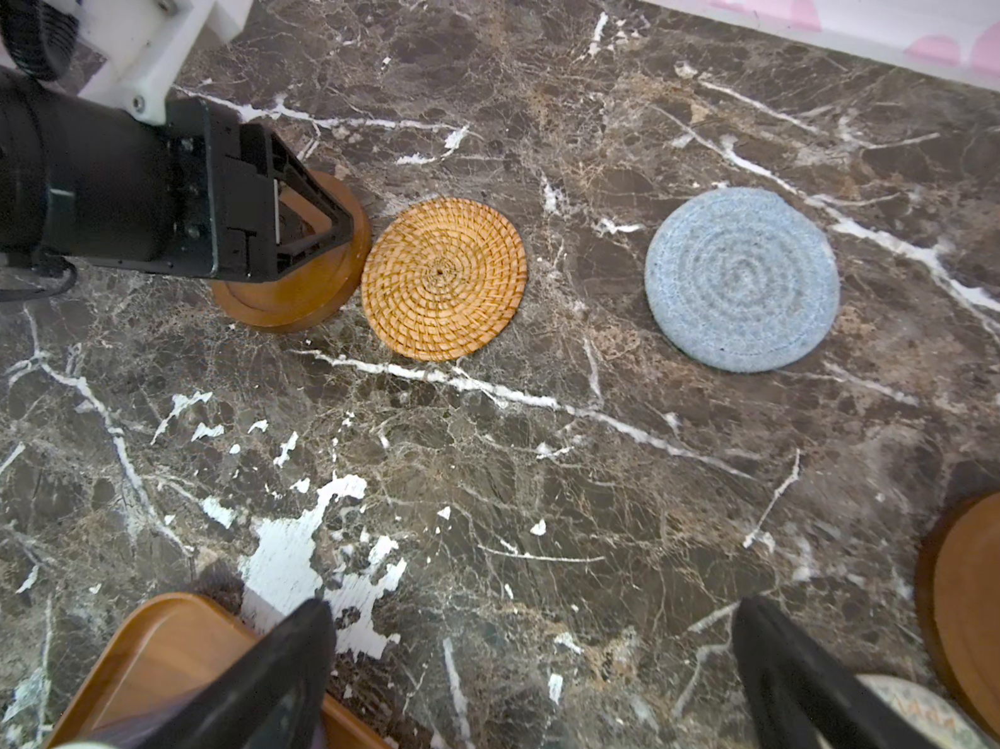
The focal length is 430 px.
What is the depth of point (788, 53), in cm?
28.8
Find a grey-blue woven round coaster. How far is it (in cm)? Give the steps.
Location: (742, 287)
Opposite edges: (645, 280), (838, 280)
Span in pixels = 838 - 645 = 193 px
Real span ~ 10.5 cm
Distance from the camera = focal length * real span / span in pixels = 430 * 10.5 / 193 = 23.4 cm
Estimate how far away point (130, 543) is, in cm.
25.0
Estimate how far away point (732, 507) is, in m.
0.22
